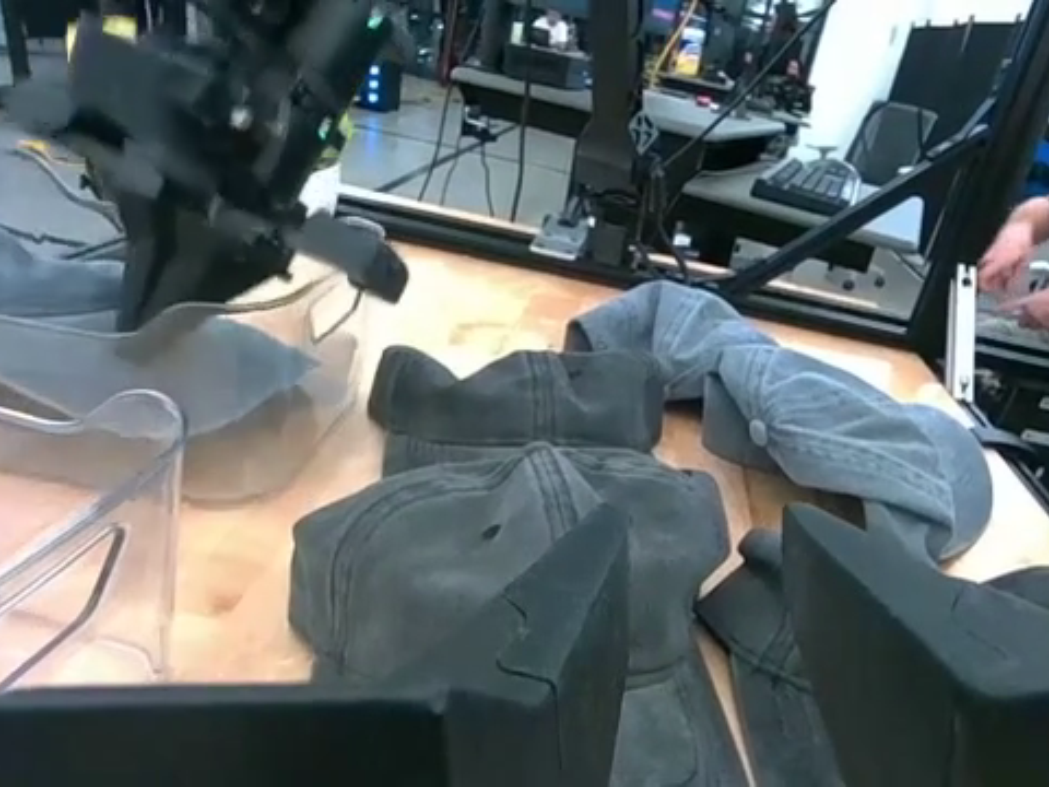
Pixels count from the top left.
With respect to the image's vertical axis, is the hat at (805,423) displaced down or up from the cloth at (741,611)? up
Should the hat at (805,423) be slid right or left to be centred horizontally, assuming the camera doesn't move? left
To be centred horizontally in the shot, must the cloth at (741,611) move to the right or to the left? left
